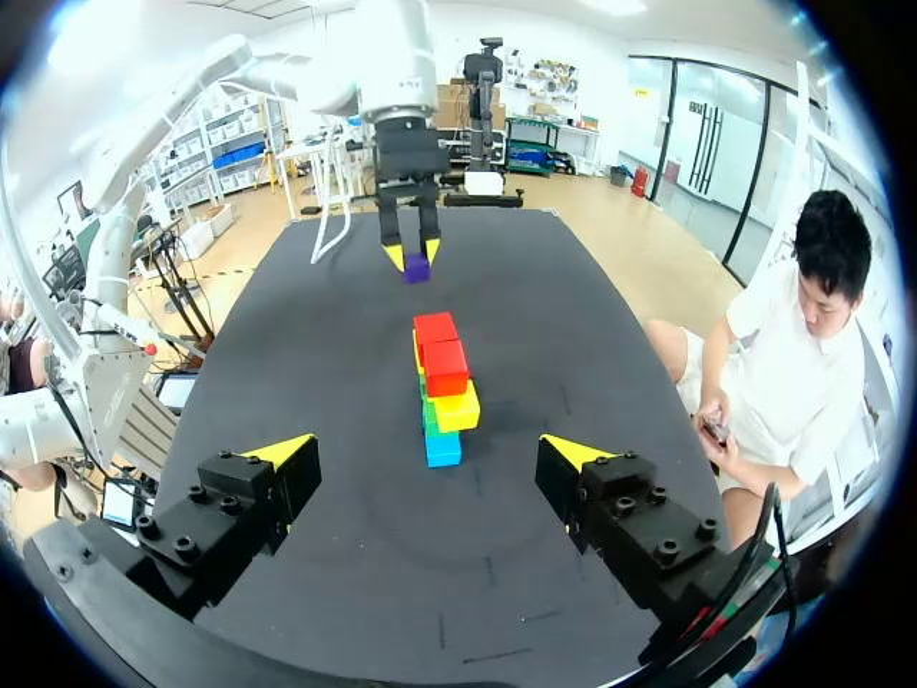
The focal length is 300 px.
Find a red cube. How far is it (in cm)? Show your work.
Position in the image: (447, 366)
Opposite edges: (443, 341), (449, 395)
Apparent size = sqrt((449 - 443)**2 + (395 - 341)**2) = 54 px
Real size ~ 4.1 cm
Depth = focal length * real size / apparent size = 300 * 4.1 / 54 = 22.8 cm
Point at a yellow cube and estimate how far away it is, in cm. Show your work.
Position in the image: (456, 412)
Opposite edges: (436, 415), (477, 402)
Apparent size = sqrt((477 - 436)**2 + (415 - 402)**2) = 43 px
Real size ~ 3.2 cm
Depth = focal length * real size / apparent size = 300 * 3.2 / 43 = 22.3 cm
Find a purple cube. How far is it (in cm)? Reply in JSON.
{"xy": [416, 261], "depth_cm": 37.7}
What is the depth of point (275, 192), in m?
3.18
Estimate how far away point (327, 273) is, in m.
0.51
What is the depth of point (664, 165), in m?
2.85
